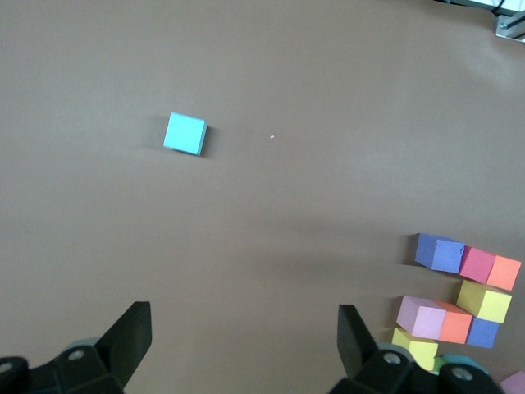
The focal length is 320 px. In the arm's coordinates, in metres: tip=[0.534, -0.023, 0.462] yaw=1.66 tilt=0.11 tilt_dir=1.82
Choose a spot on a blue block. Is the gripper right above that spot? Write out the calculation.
Blue block: pixel (186, 130)
Where the gripper would land: (235, 215)
Error right in the image: about -0.079 m
Error up in the image: about 0.157 m
Image right, in the arm's axes = (cos(yaw), sin(yaw)) = (cos(1.66), sin(1.66)) = (-0.089, 0.996)
Image up, in the arm's axes = (-sin(yaw), cos(yaw)) = (-0.996, -0.089)
Move = error right * image right + error up * image up = -0.079 * (-0.089, 0.996) + 0.157 * (-0.996, -0.089) = (-0.149, -0.093) m
Target = tip + move = (0.534, -0.023) + (-0.149, -0.093) = (0.385, -0.116) m
Length of the move = sqrt((-0.149)^2 + (-0.093)^2) = 0.176 m
Lined up (within 0.02 m)? 0.176 >= 0.02, so no
